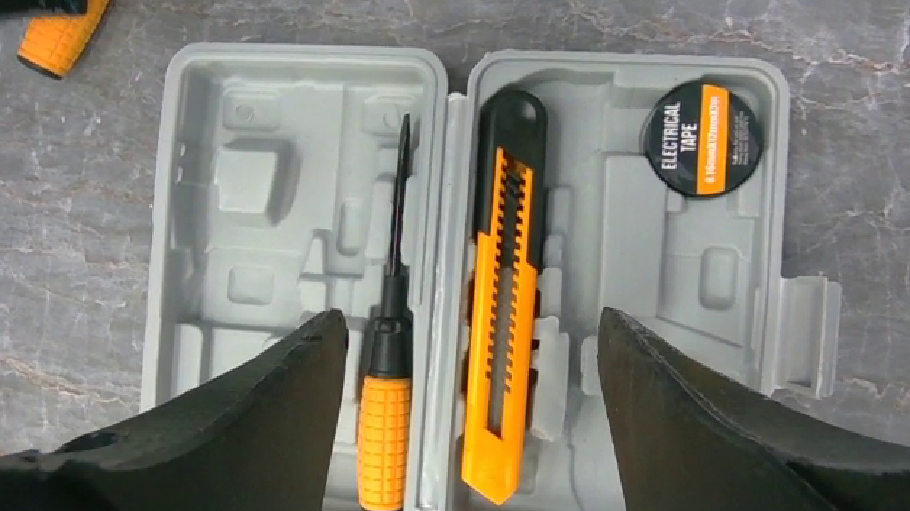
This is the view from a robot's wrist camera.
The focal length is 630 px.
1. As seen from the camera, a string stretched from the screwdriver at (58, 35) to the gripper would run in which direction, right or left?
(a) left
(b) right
(b) right
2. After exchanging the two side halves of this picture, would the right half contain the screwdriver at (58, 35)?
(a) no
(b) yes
(b) yes
